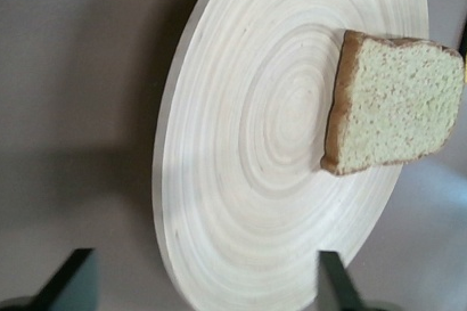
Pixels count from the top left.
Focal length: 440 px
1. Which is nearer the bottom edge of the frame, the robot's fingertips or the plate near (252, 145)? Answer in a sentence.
The robot's fingertips are closer to the bottom edge than the plate near (252, 145).
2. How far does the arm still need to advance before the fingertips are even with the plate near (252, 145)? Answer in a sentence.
In the pointing direction, the distance still to close between the jaws and the plate near (252, 145) is 14.8 cm.
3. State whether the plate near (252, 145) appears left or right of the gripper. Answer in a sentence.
For alignment with the plate near (252, 145), the direction of travel is right.
